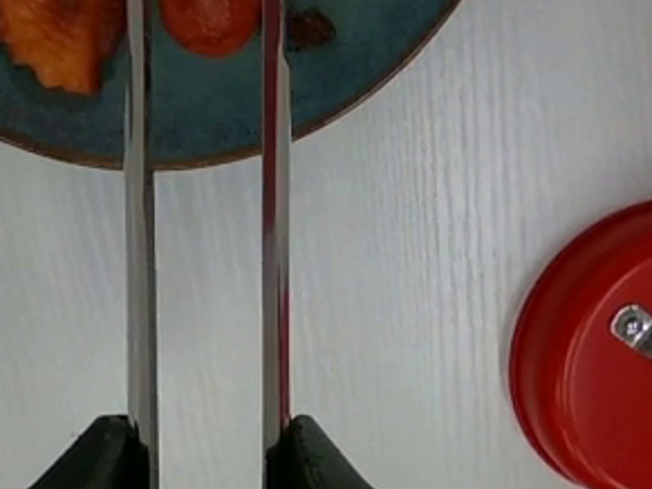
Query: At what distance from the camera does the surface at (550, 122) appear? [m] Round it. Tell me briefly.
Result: Its depth is about 0.30m.
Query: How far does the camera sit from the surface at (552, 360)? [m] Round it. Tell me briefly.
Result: Estimated at 0.30m.
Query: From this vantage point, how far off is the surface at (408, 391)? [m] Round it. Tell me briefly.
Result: Roughly 0.31m.
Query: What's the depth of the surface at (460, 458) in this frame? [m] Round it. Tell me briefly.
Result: That's 0.32m.
